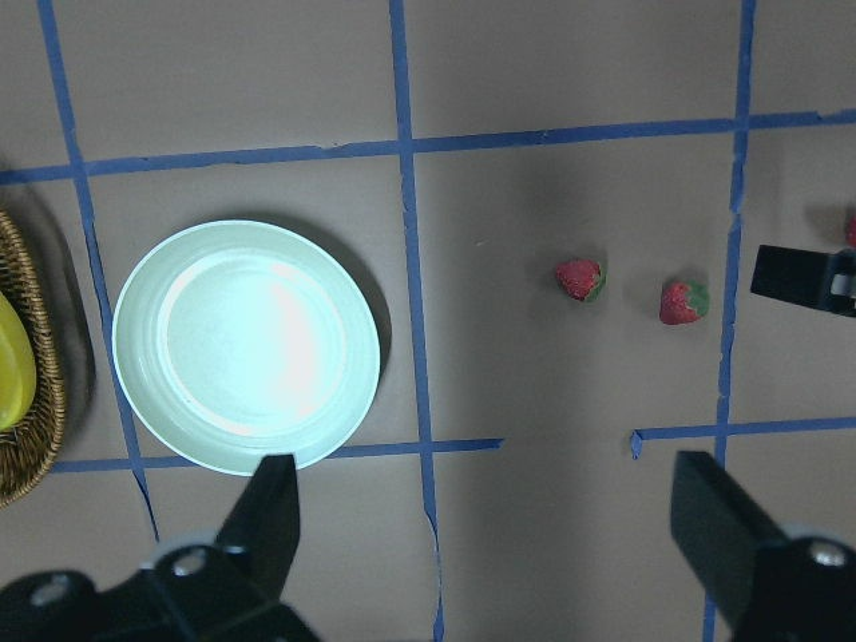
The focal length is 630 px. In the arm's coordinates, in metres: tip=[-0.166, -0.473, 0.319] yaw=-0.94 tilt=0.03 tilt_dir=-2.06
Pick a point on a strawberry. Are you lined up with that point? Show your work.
Strawberry: at (581, 277)
Where the gripper would land: (457, 271)
Offset right in the image ≈ 0.088 m
Offset up in the image ≈ -0.002 m
Image right, in the arm's axes = (cos(yaw), sin(yaw)) = (cos(-0.94), sin(-0.94)) = (0.590, -0.808)
Image up, in the arm's axes = (-sin(yaw), cos(yaw)) = (0.808, 0.590)
Move = offset right × image right + offset up × image up = 0.088 × (0.590, -0.808) + (-0.002) × (0.808, 0.590) = (0.050, -0.072) m
Target = tip + move = (-0.166, -0.473) + (0.050, -0.072) = (-0.116, -0.545) m
Distance to move = √(0.050² + (-0.072)²) = 0.088 m
Lined up (within 0.02 m)? 0.088 ≥ 0.02, so no
